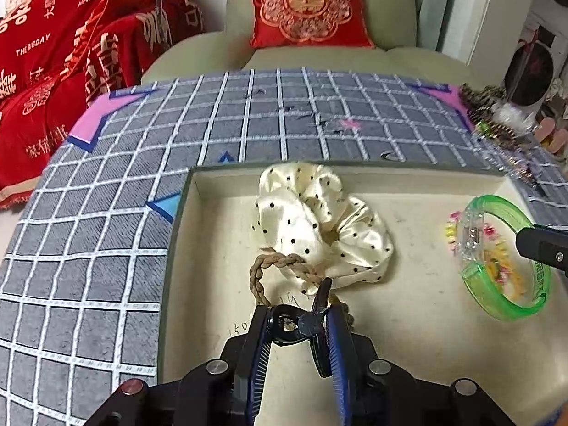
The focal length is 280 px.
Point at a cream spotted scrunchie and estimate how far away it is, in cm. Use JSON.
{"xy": [305, 215], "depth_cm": 15.1}
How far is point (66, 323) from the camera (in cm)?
15.0
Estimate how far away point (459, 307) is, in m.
0.174
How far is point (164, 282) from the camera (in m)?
0.142
